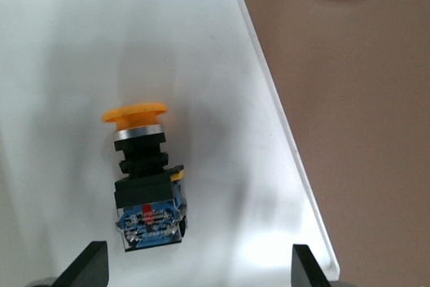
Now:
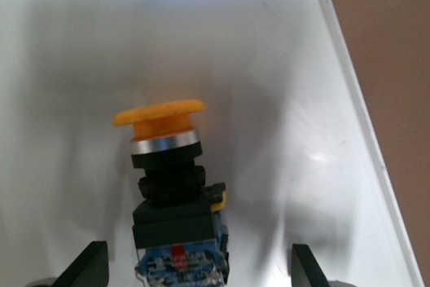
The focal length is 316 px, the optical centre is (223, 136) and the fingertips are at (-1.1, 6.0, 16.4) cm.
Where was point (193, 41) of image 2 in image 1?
[160, 63]
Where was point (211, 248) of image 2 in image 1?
[171, 206]
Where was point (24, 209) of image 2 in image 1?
[29, 190]
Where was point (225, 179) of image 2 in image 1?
[184, 163]
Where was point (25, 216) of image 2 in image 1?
[30, 195]
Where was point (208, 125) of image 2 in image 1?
[171, 123]
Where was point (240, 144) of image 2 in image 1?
[195, 137]
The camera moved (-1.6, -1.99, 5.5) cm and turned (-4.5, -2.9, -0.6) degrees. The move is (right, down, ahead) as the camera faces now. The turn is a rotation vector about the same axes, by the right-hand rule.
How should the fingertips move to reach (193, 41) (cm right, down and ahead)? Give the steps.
Match in image 1: (160, 63)
Lens distortion: small
With the camera's turn undone = (160, 63) rotated by (4.5, 2.9, 0.6) degrees = (176, 36)
Parallax in x = 176 − 193 = -17 px
Pixels from centre = 176 − 223 = -47 px
Depth = (focal length × move right − pixels from centre × move ahead) ÷ parallax = (316 × (-1.6) − (-47) × 5.5) ÷ (-17) = (-505.6 − (-258.5)) ÷ (-17) = -247.1 ÷ (-17) = 14.5 cm
Right of the camera = (x − centre x) × depth ÷ focal length = (193 − 223) × 14.5 ÷ 316 = -1.4 cm
Down from the camera = (y − centre y) × depth ÷ focal length = (41 − 136) × 14.5 ÷ 316 = -4.4 cm
Offset = (right, down, depth) − fingertips = (-1.4, -4.4, 14.5) − (-1.1, 6.0, 16.4) = (-0.3, -10.4, -1.9) cm
Is that point where the fingertips would close? no
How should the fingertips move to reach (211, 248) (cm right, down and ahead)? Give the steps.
Match in image 1: (171, 206)
Lens distortion: small
With the camera's turn undone = (171, 206) rotated by (4.5, 2.9, 0.6) degrees = (187, 180)
Parallax in y = 180 − 248 = -68 px
Pixels from centre = 180 − 136 = 44 px
Depth = (focal length × move down − pixels from centre × move ahead) ÷ parallax = (316 × (-1.99) − 44 × 5.5) ÷ (-68) = (-628.84 − 242) ÷ (-68) = -870.84 ÷ (-68) = 12.8 cm
Right of the camera = (x − centre x) × depth ÷ focal length = (211 − 223) × 12.8 ÷ 316 = -0.5 cm
Down from the camera = (y − centre y) × depth ÷ focal length = (248 − 136) × 12.8 ÷ 316 = 4.5 cm
Offset = (right, down, depth) − fingertips = (-0.5, 4.5, 12.8) − (-1.1, 6.0, 16.4) = (0.6, -1.5, -3.6) cm
Is that point where the fingertips would close? no
